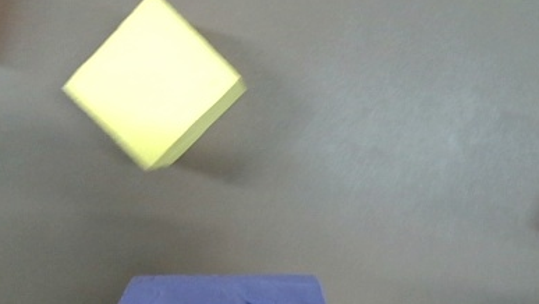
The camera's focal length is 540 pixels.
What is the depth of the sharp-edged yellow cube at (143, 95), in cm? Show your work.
Real size ≈ 6.5 cm
Edges: (107, 132), (202, 37)
Apparent size = sqrt((202 - 107)^2 + (132 - 37)^2) = 134 px
Depth = focal length * real size / apparent size = 540 * 6.5 / 134 = 26.2 cm
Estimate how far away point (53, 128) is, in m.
0.322
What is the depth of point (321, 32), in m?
0.314
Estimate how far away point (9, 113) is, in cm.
32.2
